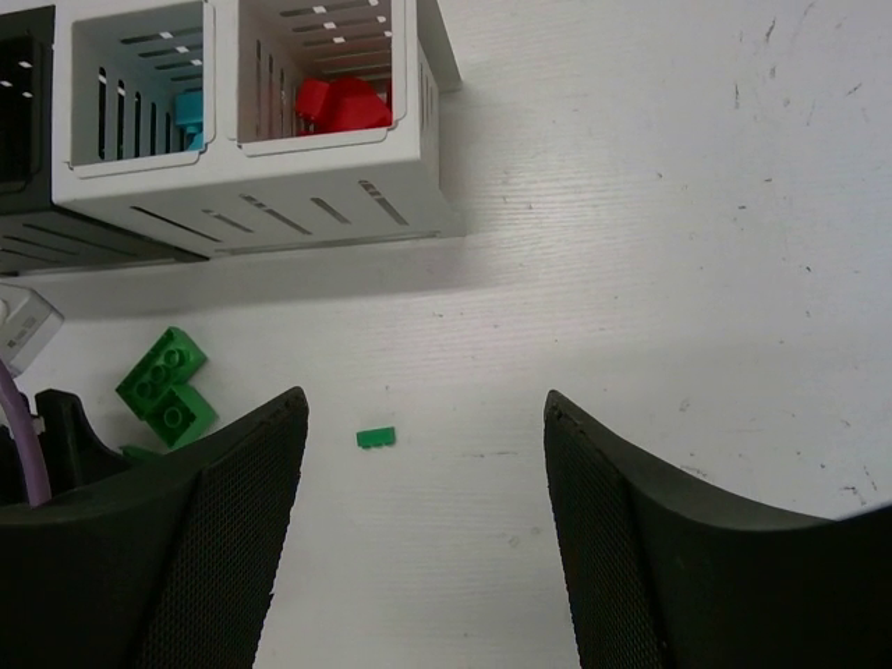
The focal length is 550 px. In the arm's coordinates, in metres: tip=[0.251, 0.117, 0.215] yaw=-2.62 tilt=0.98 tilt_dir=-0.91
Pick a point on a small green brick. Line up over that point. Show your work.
Small green brick: at (379, 438)
Where the gripper would land: (503, 392)
Error right in the picture ≈ -0.081 m
Error up in the picture ≈ -0.031 m
Picture right, in the arm's axes = (cos(yaw), sin(yaw)) = (cos(-2.62), sin(-2.62)) = (-0.867, -0.498)
Picture up, in the arm's axes = (-sin(yaw), cos(yaw)) = (0.498, -0.867)
Move = error right × picture right + error up × picture up = -0.081 × (-0.867, -0.498) + (-0.031) × (0.498, -0.867) = (0.055, 0.067) m
Target = tip + move = (0.251, 0.117) + (0.055, 0.067) = (0.306, 0.184) m
Distance to move = √(0.055² + 0.067²) = 0.087 m
Lined up already (within 0.02 m)? 0.087 ≥ 0.02, so no
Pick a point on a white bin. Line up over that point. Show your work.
White bin: at (265, 188)
Where the gripper would land: (503, 392)
Error right in the picture ≈ -0.101 m
Error up in the picture ≈ 0.097 m
Picture right, in the arm's axes = (cos(yaw), sin(yaw)) = (cos(-2.62), sin(-2.62)) = (-0.867, -0.498)
Picture up, in the arm's axes = (-sin(yaw), cos(yaw)) = (0.498, -0.867)
Move = error right × picture right + error up × picture up = -0.101 × (-0.867, -0.498) + 0.097 × (0.498, -0.867) = (0.136, -0.034) m
Target = tip + move = (0.251, 0.117) + (0.136, -0.034) = (0.387, 0.083) m
Distance to move = √(0.136² + (-0.034)²) = 0.140 m
Lined up already (within 0.02 m)? 0.140 ≥ 0.02, so no
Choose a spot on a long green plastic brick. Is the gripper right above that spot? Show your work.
Long green plastic brick: at (174, 358)
Where the gripper would land: (503, 392)
Error right in the picture ≈ -0.234 m
Error up in the picture ≈ 0.021 m
Picture right, in the arm's axes = (cos(yaw), sin(yaw)) = (cos(-2.62), sin(-2.62)) = (-0.867, -0.498)
Picture up, in the arm's axes = (-sin(yaw), cos(yaw)) = (0.498, -0.867)
Move = error right × picture right + error up × picture up = -0.234 × (-0.867, -0.498) + 0.021 × (0.498, -0.867) = (0.213, 0.098) m
Target = tip + move = (0.251, 0.117) + (0.213, 0.098) = (0.464, 0.215) m
Distance to move = √(0.213² + 0.098²) = 0.234 m
Lined up (within 0.02 m)? 0.234 ≥ 0.02, so no
